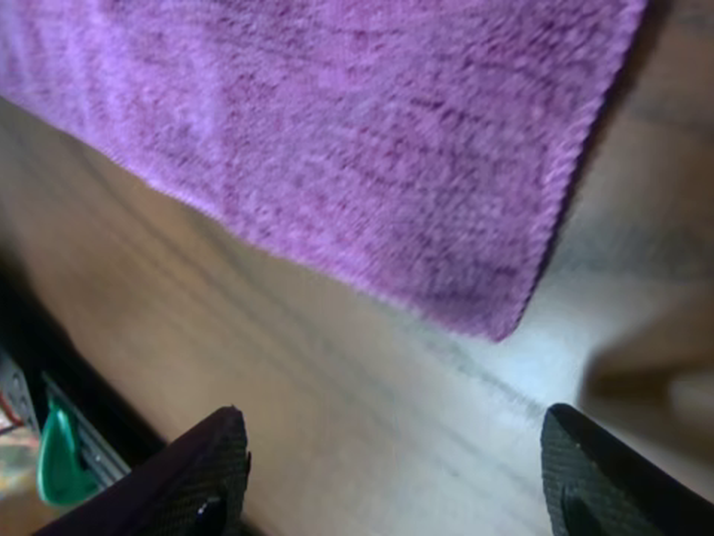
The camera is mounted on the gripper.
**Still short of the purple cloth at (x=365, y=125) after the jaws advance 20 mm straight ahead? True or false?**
True.

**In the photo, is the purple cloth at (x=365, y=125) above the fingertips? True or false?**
True.

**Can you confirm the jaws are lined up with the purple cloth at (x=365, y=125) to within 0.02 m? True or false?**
False.

